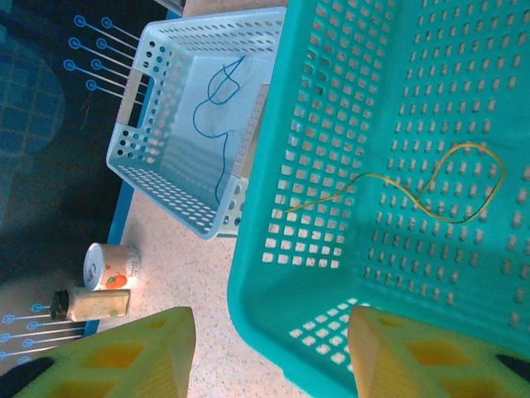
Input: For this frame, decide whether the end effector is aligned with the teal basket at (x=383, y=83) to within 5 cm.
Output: no
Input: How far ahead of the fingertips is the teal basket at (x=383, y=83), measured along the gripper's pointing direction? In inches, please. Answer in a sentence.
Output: The forward offset of the teal basket at (x=383, y=83) from the gripper's fingertips along the gripper's axis is 8.5 in.
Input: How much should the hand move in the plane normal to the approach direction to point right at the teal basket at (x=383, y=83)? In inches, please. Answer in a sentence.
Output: It's 3.7 in to the right and 1.7 in up in the gripper's frame.
